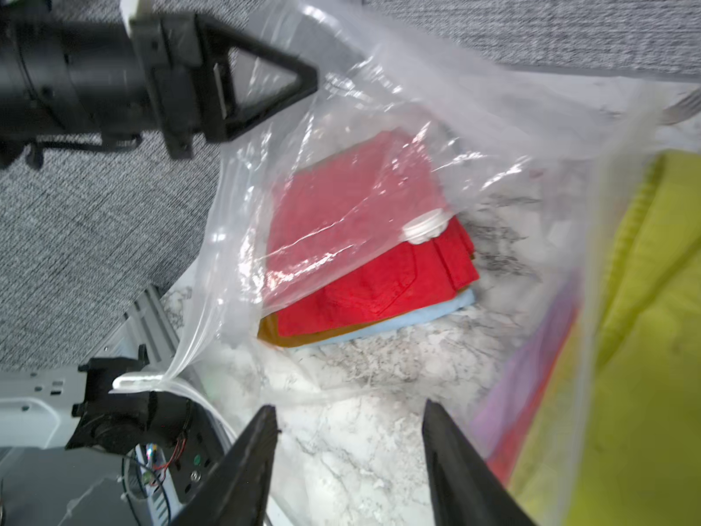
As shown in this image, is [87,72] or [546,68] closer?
[87,72]

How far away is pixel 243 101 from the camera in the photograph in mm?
192

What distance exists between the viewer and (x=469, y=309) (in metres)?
0.356

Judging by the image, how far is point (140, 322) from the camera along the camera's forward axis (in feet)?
1.946

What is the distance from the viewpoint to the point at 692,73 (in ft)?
1.212

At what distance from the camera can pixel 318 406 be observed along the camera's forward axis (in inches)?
14.77

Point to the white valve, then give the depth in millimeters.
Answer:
(425, 228), 242 millimeters

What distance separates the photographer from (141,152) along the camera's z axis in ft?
1.790

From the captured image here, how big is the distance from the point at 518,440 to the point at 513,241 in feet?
0.764

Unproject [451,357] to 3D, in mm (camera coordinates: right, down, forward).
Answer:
(116, 101, 340)

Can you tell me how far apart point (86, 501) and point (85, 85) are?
0.604 m

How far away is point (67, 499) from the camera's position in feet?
1.592

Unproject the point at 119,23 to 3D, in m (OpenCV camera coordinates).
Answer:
(-0.130, -0.126, 0.162)

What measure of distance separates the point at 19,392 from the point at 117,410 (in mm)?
85

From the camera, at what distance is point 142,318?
23.61 inches

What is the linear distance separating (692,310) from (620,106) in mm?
366

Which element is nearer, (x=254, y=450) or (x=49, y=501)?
(x=254, y=450)

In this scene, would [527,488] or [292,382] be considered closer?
[527,488]

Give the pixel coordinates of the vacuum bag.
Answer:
(395, 114)
